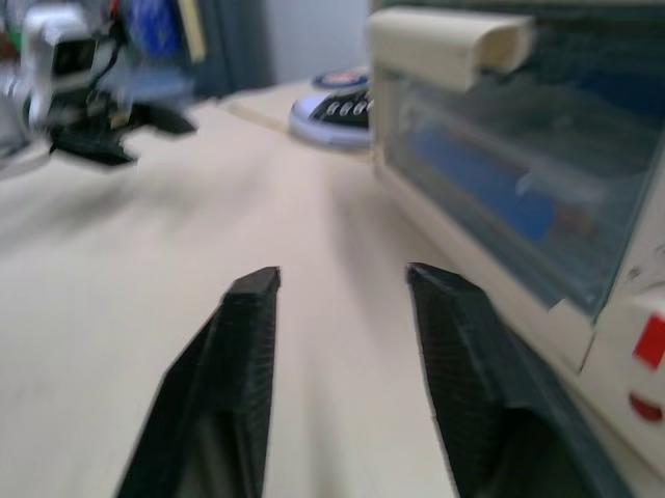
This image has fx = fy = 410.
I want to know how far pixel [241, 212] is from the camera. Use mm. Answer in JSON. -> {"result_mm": 403}
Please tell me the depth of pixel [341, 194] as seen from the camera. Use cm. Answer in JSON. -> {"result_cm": 41.6}
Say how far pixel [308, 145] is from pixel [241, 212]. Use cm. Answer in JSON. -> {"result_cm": 18.6}
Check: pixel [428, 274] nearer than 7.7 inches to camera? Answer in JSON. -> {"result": true}
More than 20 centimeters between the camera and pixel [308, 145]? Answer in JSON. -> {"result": true}
